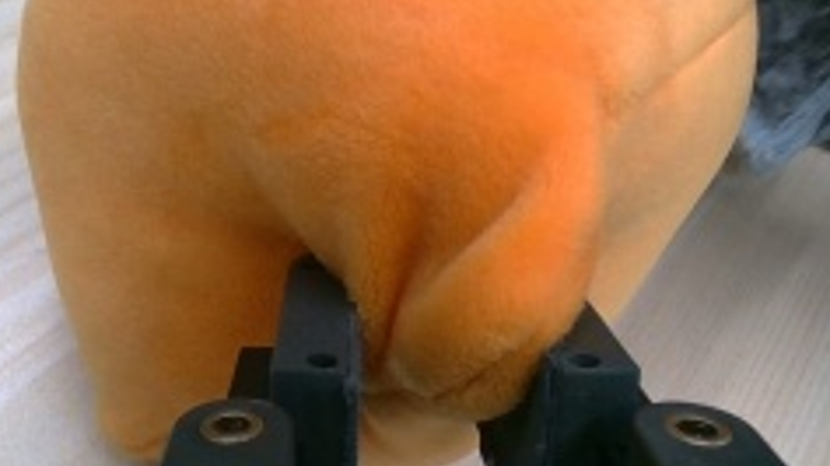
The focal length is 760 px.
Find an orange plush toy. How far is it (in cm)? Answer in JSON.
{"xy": [386, 61], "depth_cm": 7.4}
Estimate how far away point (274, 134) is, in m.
0.080
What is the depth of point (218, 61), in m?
0.079
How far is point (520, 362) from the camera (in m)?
0.081
